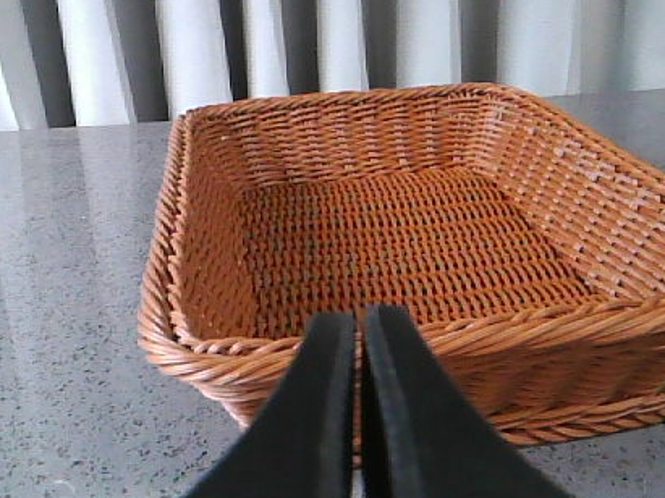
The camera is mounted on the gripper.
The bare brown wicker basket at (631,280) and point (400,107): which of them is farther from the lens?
Point (400,107).
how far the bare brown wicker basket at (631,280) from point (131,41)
52.7 centimeters.
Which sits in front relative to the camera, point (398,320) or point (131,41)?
Point (398,320).
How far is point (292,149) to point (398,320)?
43.9 centimeters.
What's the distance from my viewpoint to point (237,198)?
51.3 centimeters.
